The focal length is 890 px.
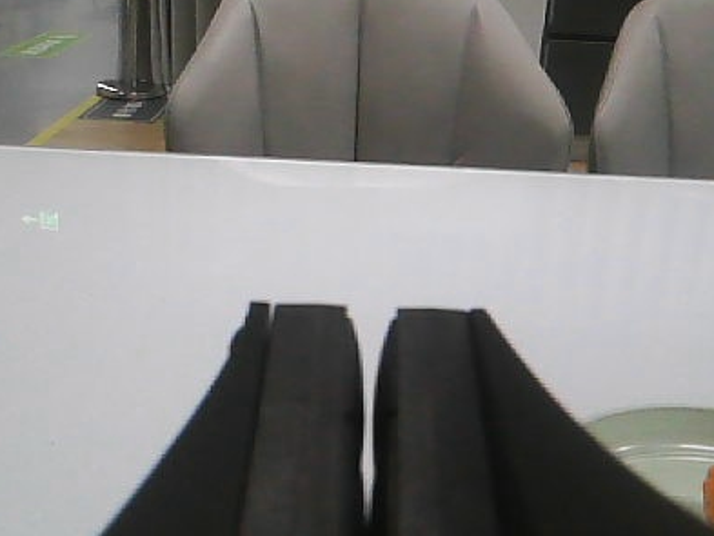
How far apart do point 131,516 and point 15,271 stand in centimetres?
58.3

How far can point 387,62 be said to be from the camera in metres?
1.12

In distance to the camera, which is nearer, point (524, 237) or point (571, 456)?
point (571, 456)

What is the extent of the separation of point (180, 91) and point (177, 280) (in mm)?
451

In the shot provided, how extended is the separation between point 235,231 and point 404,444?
0.62 meters

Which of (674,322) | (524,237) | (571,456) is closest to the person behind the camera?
(571,456)

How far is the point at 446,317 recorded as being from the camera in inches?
4.39

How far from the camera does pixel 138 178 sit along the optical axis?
0.80 metres

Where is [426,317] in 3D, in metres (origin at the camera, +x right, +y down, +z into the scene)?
(0.009, 0.006, 0.111)

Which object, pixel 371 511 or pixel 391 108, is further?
pixel 391 108

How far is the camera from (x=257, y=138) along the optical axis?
1082 mm

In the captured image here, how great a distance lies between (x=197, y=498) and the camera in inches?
3.10

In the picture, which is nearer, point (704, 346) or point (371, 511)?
point (371, 511)

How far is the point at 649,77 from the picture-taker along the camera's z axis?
43.28 inches

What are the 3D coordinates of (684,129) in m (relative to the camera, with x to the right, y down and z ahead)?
(0.422, -0.178, 1.135)

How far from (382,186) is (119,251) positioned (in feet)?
0.84

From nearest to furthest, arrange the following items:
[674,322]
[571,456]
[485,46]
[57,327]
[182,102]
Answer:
1. [571,456]
2. [57,327]
3. [674,322]
4. [182,102]
5. [485,46]

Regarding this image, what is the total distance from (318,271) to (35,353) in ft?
0.66

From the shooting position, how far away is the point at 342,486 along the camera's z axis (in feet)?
0.27

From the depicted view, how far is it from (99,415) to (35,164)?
415mm

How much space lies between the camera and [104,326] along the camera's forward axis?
0.56 m

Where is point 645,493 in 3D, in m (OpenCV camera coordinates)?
(0.024, 0.018, 0.077)

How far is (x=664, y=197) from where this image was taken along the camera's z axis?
2.704 feet
